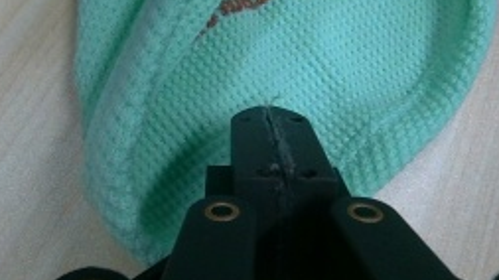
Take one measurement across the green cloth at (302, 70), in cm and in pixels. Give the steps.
Real span ≈ 11.8 cm
Endpoints: (75, 70), (476, 70)
Span in the image = 476 - 75 = 401 px
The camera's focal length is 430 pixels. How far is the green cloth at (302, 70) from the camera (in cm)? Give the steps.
Distance = focal length · real span / span in the image = 430 · 11.8 / 401 = 12.7 cm
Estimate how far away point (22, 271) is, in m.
0.100
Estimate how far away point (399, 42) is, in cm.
13.3
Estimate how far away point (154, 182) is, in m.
0.091
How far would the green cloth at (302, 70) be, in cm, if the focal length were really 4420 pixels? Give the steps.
Distance = focal length · real span / span in the image = 4420 · 11.8 / 401 = 130.1 cm
